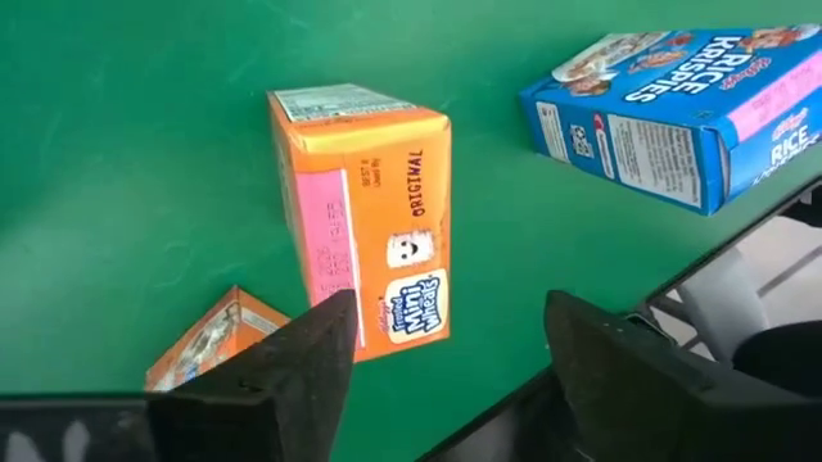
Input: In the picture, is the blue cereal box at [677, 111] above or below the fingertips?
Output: In the picture, the blue cereal box at [677, 111] is above the fingertips.
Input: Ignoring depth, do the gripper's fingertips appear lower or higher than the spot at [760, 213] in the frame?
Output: In the frame, the gripper's fingertips appear lower than the spot at [760, 213].
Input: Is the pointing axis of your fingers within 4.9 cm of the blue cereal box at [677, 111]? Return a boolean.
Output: False
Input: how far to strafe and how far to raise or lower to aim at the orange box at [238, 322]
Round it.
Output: The offset is 10 cm left and 6 cm down.
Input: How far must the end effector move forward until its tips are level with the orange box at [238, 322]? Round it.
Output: Around 8 cm forward.
